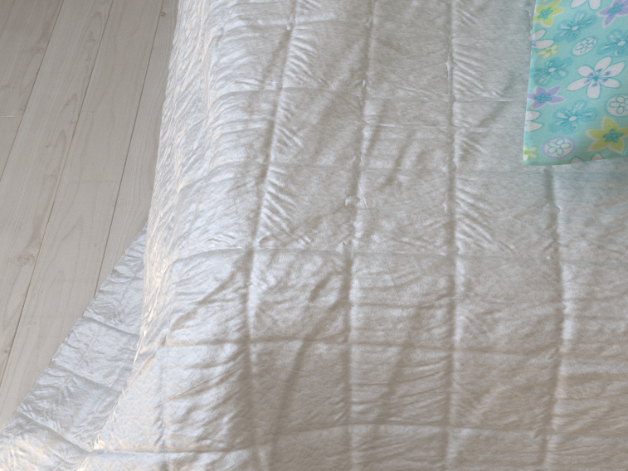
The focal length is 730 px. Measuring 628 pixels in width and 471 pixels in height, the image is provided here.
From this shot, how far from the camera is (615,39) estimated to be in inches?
22.0

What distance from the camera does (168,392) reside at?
62 cm

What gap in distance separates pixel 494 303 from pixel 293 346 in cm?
16

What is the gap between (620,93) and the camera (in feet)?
1.78

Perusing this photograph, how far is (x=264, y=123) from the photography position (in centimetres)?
66

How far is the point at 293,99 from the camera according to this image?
26.3 inches

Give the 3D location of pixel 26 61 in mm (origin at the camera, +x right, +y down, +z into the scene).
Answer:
(-581, -348, 1445)

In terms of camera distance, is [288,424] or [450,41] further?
[450,41]

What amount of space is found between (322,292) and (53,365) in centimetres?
67

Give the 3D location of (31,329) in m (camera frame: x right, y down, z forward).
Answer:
(-0.44, 0.14, 1.16)

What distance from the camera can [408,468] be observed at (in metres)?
0.66

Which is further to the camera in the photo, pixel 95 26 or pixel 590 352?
pixel 95 26

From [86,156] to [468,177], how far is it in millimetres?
882

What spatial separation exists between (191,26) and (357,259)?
1.43 ft

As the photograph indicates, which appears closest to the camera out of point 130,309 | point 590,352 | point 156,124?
point 590,352

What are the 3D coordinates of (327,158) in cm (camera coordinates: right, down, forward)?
(1, -7, 64)

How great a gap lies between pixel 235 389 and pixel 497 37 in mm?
413

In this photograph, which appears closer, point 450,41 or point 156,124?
point 450,41

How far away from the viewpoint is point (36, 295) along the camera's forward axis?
1.19 metres

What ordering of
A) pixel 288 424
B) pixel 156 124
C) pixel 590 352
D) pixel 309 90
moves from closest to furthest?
pixel 590 352 → pixel 288 424 → pixel 309 90 → pixel 156 124

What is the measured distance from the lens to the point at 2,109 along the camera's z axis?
1389 millimetres

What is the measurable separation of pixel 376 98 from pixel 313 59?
0.24 feet

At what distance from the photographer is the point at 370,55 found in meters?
0.69
